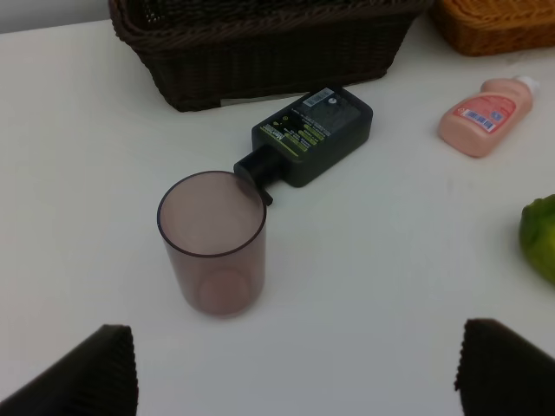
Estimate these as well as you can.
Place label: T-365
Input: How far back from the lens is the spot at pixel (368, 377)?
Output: 0.366 meters
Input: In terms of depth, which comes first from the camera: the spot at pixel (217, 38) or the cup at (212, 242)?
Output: the cup at (212, 242)
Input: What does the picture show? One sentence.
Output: A white tabletop with several household items on it, seen from a camera near a gripper.
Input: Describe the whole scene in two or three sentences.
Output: A translucent brownish cup stands on a white surface, with a black bottle lying just behind it. A dark woven basket and part of a lighter brown one are at the back, and a small pink bottle and a green object are on the right. Two dark gripper tips show at the bottom edge.
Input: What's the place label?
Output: T-365
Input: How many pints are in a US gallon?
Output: 8 pints
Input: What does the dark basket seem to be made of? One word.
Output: Wicker
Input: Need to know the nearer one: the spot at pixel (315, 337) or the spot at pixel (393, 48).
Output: the spot at pixel (315, 337)
